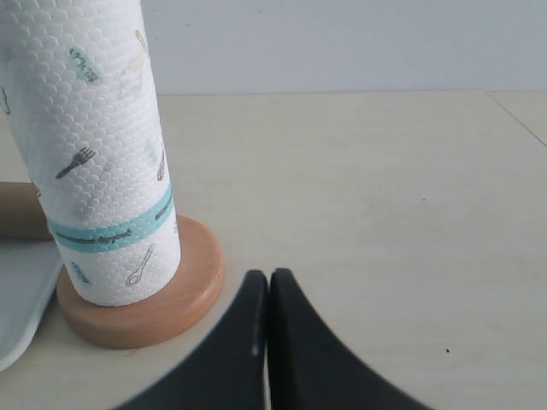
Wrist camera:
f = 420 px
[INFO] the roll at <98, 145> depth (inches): 8.7
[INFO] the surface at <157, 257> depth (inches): 11.4
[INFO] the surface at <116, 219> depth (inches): 9.8
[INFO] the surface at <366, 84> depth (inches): 26.1
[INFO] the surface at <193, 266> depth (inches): 13.1
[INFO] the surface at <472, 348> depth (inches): 11.5
